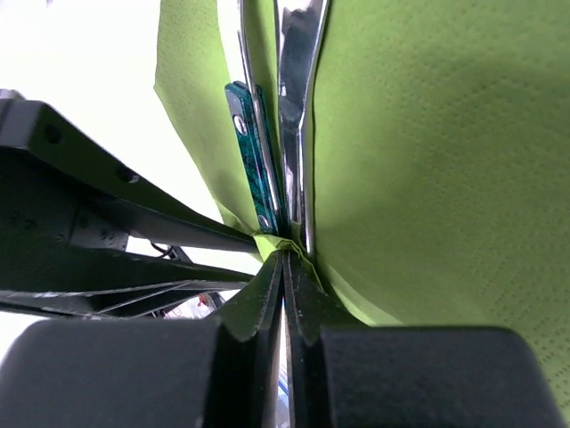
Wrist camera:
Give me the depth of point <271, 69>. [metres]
It's roughly 0.110 m from the lens.
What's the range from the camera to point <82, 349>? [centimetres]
That's 3.2 cm.
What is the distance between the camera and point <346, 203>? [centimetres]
Estimated at 11.2 cm.
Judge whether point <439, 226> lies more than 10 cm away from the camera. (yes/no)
no
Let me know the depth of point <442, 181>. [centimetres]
I'd estimate 7.8 cm.
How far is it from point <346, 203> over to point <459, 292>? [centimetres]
~4.1 cm
